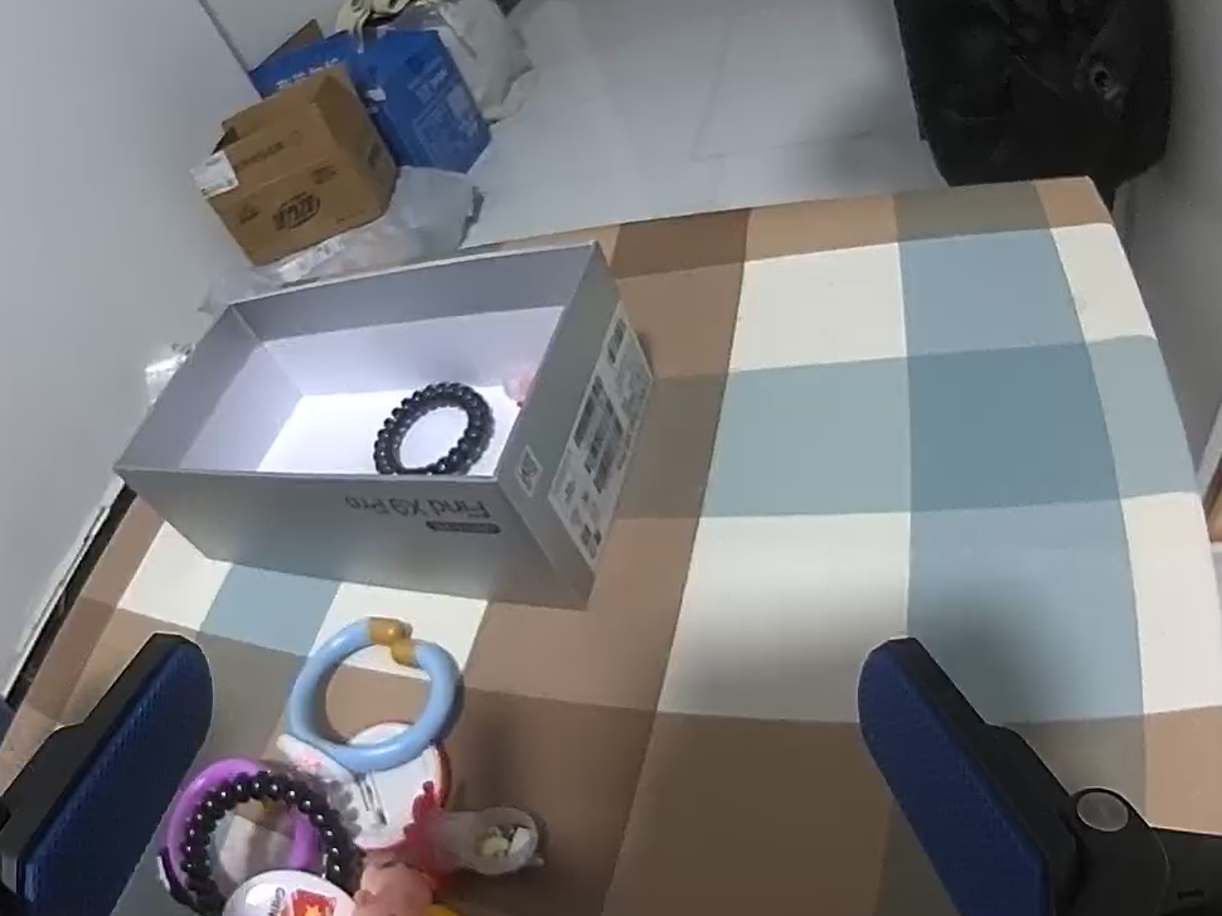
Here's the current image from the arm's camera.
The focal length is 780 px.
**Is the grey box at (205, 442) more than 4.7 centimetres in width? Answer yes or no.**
yes

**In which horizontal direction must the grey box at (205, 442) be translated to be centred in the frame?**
right

